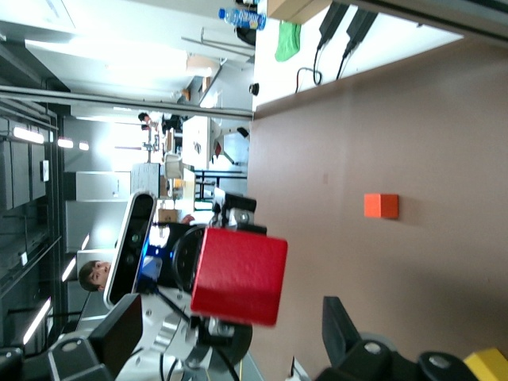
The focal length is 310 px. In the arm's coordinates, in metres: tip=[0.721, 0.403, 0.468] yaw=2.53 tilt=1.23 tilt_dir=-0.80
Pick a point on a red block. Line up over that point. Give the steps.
Red block: at (240, 265)
Where the gripper would land: (272, 299)
Gap right in the picture ≈ -0.013 m
Gap up in the picture ≈ 0.018 m
Picture right, in the arm's axes = (cos(yaw), sin(yaw)) = (cos(2.53), sin(2.53)) = (-0.819, 0.574)
Picture up, in the arm's axes = (-sin(yaw), cos(yaw)) = (-0.574, -0.819)
Move = gap right · picture right + gap up · picture up = -0.013 · (-0.819, 0.574) + 0.018 · (-0.574, -0.819) = (0.000, -0.022) m
New position = tip + move = (0.721, 0.403) + (0.000, -0.022) = (0.721, 0.381) m
Distance to move = √(0.000² + (-0.022)²) = 0.022 m
Lined up already (within 0.02 m)? 0.022 ≥ 0.02, so no
